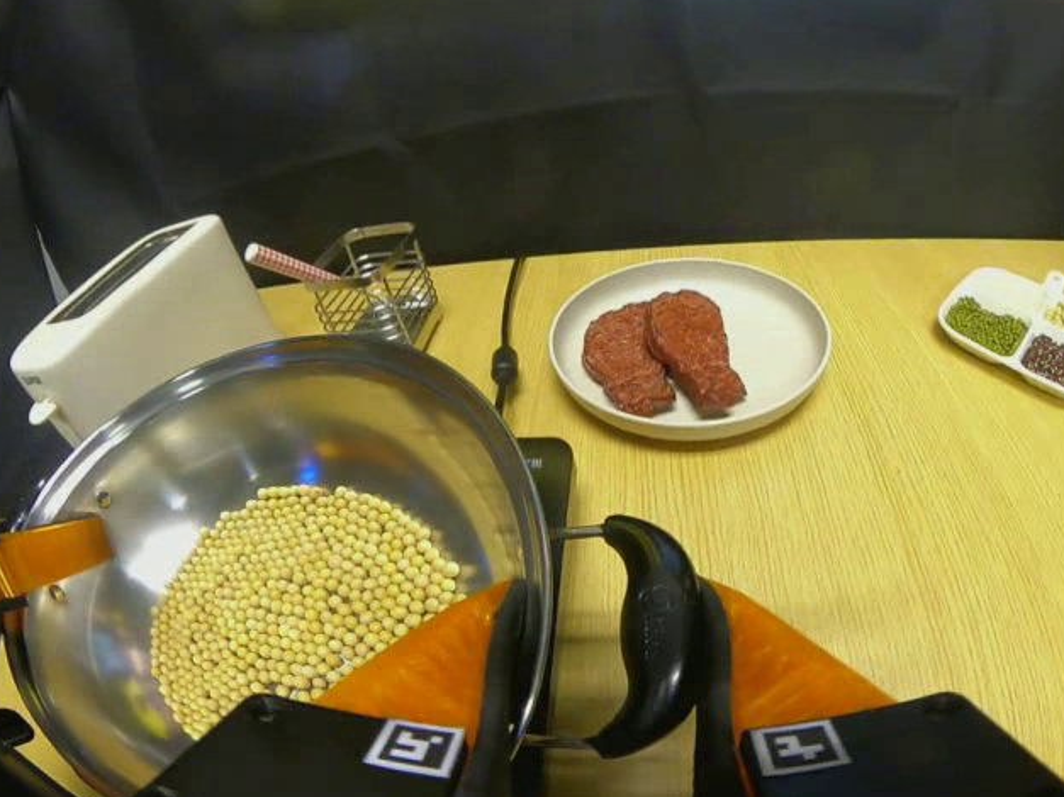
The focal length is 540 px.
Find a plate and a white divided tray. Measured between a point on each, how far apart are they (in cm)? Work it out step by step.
Plate: at (769, 312), depth ≈ 42.3 cm
White divided tray: at (1010, 295), depth ≈ 39.4 cm
Offset across the image ≈ 24.0 cm
Depth offset = 42.3 - 39.4 = 2.9 cm
Total distance = sqrt(offset across the image^2 + depth offset^2) = sqrt(24.0^2 + 2.9^2) = 24.2 cm
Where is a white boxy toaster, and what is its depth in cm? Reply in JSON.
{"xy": [165, 312], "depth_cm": 27.7}
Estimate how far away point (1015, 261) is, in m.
0.47
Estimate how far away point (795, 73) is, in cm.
44.5
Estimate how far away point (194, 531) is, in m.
0.21
